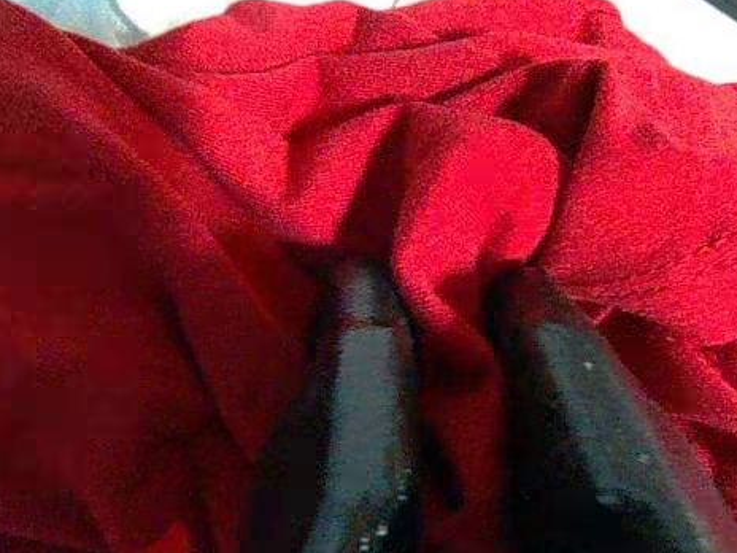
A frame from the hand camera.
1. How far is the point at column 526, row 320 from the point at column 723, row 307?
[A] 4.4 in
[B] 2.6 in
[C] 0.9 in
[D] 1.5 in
[D]
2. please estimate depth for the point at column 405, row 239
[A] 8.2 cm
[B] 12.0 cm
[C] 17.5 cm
[A]
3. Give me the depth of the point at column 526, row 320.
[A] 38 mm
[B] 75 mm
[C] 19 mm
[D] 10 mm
[B]
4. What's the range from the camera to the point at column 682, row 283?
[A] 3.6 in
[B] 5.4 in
[A]
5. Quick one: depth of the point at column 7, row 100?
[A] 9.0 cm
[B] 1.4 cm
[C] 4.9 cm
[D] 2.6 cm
[A]
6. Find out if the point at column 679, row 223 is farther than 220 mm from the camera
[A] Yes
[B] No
[B]
